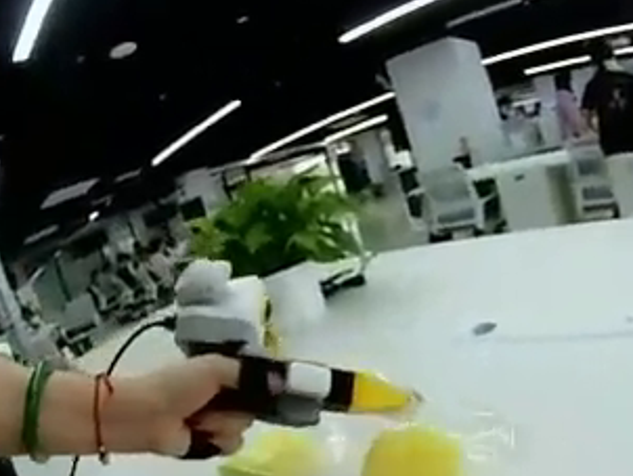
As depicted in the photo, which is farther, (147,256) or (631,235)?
(147,256)

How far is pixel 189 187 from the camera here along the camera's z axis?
18.623ft

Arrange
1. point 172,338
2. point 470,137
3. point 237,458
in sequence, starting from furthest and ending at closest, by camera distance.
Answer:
point 470,137
point 172,338
point 237,458

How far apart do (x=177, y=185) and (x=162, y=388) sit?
5.677m

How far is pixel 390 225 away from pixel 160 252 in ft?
9.595

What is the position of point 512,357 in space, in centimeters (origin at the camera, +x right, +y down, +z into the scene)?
(23.6, 14.0, 48.2)

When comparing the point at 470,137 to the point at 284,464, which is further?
the point at 470,137

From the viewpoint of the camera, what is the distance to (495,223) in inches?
128.84

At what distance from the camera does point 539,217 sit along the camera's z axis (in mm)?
2943

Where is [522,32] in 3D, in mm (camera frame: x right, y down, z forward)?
(2689, -3000, 5223)

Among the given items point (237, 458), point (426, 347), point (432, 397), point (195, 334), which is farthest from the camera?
point (426, 347)

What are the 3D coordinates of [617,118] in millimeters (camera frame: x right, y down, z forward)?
(1786, -832, 2207)

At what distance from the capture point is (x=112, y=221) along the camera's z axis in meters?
5.410

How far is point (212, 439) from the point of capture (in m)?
0.302

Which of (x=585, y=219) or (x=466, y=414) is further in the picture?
(x=585, y=219)

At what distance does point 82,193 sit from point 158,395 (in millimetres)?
5876

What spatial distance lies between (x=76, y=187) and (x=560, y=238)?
5646 mm

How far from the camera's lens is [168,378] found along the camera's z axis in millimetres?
289

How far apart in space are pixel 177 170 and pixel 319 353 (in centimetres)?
535.0

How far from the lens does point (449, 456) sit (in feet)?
0.881

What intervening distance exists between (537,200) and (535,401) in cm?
293.7

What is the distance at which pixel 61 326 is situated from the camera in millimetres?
4864

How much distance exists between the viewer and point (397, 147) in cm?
553.5
